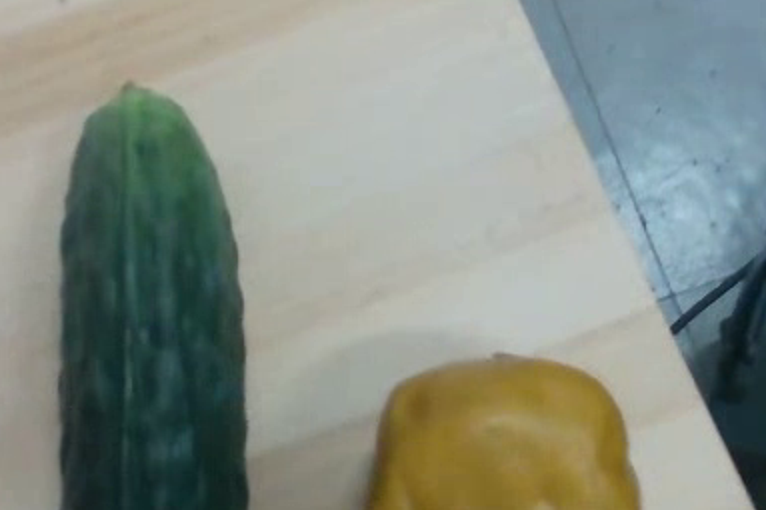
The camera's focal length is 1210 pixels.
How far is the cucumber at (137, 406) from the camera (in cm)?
23.7
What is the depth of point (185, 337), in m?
0.230
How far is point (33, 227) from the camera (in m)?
0.289
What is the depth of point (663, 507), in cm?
27.0
